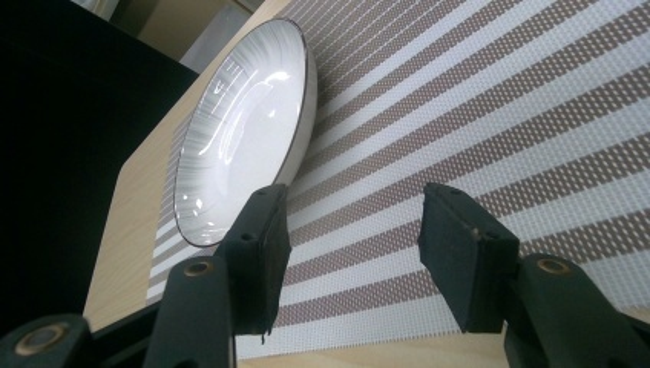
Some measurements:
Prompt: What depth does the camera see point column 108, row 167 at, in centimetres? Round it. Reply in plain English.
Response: The depth of point column 108, row 167 is 135 centimetres.

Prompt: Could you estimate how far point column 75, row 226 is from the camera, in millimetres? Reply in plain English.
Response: The range from the camera to point column 75, row 226 is 1234 millimetres.

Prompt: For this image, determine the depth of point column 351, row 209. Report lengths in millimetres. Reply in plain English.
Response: Seen from the camera, point column 351, row 209 lies at a depth of 190 millimetres.

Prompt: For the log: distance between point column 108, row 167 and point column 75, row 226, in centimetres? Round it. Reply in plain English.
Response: The actual distance between point column 108, row 167 and point column 75, row 226 is close to 25 centimetres.

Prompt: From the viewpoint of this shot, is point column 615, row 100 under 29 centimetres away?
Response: yes

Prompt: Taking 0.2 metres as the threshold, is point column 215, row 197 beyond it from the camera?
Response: yes

